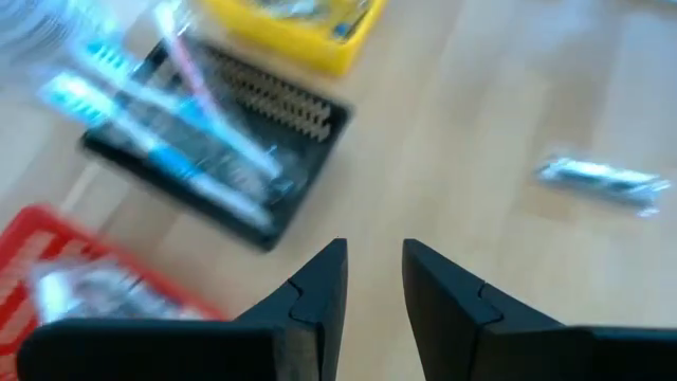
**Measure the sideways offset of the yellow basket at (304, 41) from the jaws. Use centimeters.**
4.0 cm to the left.

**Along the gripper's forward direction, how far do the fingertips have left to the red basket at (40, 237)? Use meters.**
0.106 m.

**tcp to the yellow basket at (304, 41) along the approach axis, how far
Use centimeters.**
19.0 cm.

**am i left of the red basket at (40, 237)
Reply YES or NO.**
NO.

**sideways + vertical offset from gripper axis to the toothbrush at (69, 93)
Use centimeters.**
18.2 cm to the left and 4.2 cm up.

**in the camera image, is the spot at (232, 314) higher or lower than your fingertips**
Lower.

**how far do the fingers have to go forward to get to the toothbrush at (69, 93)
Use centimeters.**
12.5 cm.

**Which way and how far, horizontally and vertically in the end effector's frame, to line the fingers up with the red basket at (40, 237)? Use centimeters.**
21.2 cm to the left and 4.9 cm down.

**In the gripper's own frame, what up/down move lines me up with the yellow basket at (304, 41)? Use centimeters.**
7.6 cm up.

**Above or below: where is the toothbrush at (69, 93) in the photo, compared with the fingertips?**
Above.

